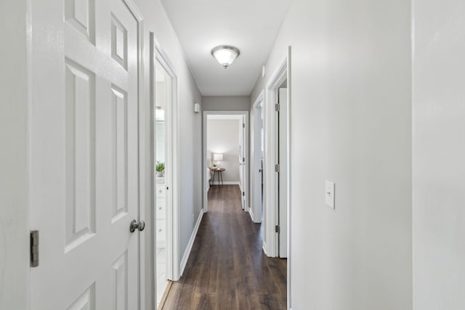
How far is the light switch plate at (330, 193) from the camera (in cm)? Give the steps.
Edges: (330, 181), (329, 207)
True size ≈ 12.7 cm
Apparent size = √((330 - 329)² + (207 - 181)²) = 26 px
Focal length ≈ 220 px
Depth = focal length · true size / apparent size = 220 · 12.7 / 26 = 107.5 cm
